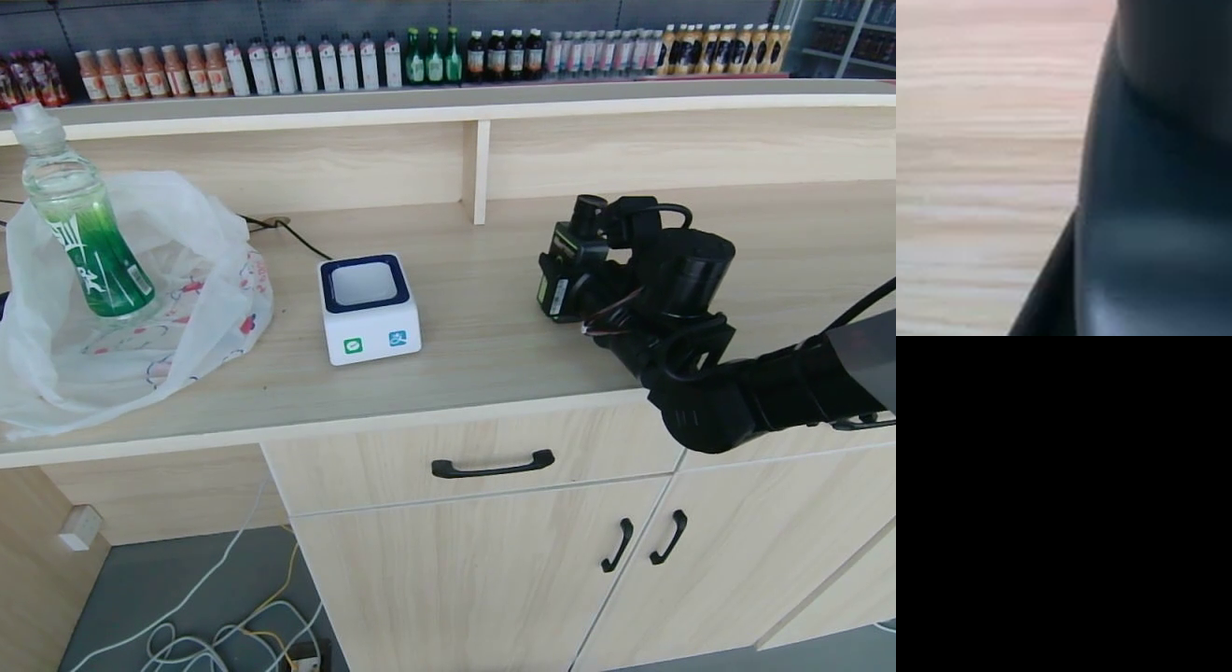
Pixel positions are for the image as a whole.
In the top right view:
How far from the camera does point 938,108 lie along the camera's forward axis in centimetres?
31.4

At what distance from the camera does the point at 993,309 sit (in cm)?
20.6

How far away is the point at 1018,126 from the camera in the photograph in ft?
0.948

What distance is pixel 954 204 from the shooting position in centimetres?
25.3

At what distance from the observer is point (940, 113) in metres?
0.310

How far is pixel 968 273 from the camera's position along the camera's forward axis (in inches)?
8.72

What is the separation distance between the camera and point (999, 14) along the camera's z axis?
1.237 feet

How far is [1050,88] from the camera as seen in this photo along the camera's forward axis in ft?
1.014

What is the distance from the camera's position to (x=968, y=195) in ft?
0.841
